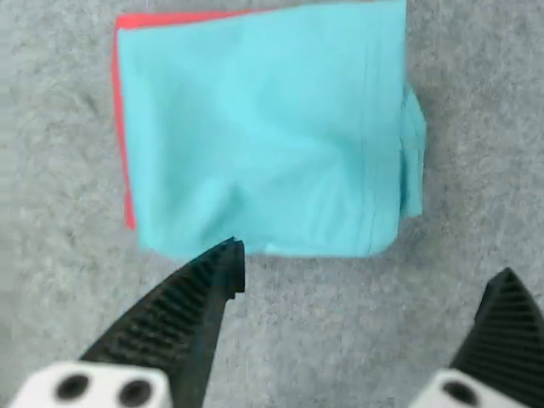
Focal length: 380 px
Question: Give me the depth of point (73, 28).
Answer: About 10.7 in

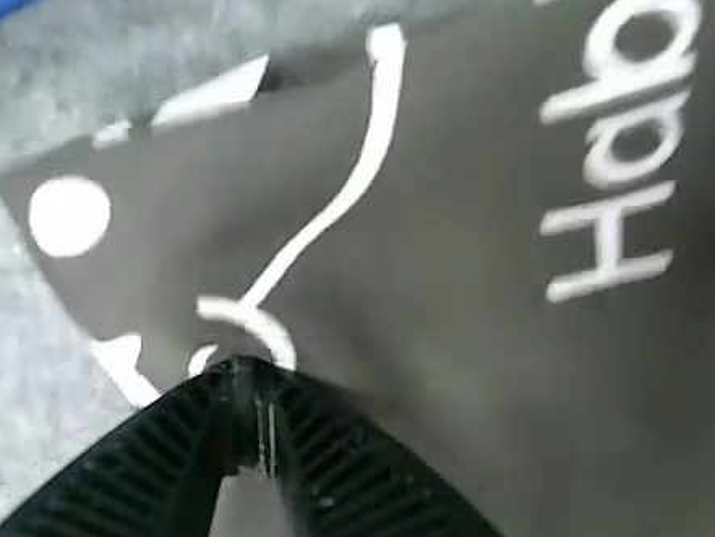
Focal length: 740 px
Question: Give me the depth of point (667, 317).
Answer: About 5.6 in

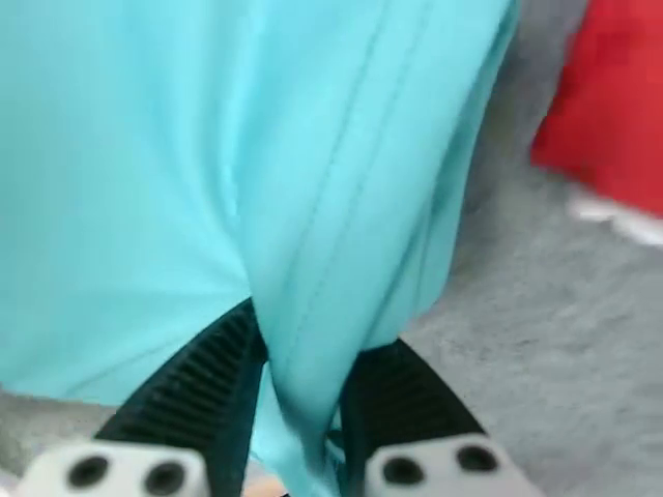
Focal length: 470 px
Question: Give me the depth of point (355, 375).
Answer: About 4.0 in

